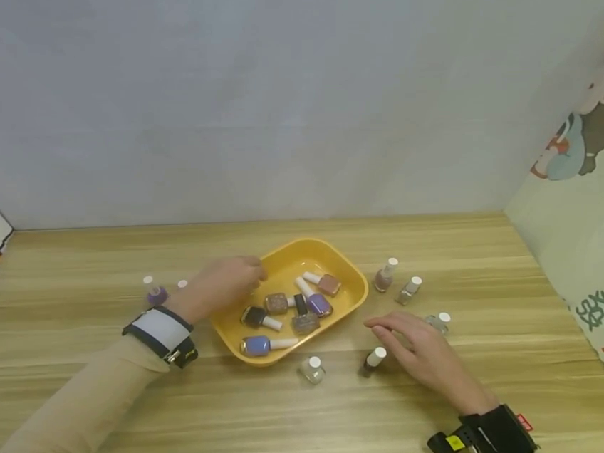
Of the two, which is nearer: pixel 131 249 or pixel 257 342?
pixel 257 342

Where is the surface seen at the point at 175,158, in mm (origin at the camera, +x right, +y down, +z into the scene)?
(-220, -131, 616)

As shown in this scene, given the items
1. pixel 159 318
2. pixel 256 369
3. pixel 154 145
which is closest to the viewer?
pixel 159 318

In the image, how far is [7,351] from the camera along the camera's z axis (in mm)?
502

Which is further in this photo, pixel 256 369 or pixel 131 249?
pixel 131 249

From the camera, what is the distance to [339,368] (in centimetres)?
55.2

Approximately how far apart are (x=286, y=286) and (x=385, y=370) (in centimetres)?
20.6

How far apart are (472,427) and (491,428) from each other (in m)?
0.021

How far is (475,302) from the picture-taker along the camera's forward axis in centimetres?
64.5

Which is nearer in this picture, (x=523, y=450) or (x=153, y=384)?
(x=523, y=450)

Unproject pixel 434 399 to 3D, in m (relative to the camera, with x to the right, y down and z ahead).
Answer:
(0.187, 0.274, 0.535)

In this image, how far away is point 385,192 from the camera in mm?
725

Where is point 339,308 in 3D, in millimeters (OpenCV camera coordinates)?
(61, 150, 604)

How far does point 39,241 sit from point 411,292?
69.5cm

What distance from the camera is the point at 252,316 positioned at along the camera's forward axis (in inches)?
23.01

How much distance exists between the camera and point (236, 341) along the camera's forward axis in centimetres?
55.1

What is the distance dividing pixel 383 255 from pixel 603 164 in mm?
353

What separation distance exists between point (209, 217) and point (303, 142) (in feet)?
0.800

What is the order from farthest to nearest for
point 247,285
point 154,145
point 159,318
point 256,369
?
point 154,145
point 256,369
point 247,285
point 159,318

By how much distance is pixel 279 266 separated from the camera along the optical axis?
0.643 m

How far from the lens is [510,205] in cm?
77.7

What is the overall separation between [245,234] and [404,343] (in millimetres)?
354

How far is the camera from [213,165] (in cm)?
63.5
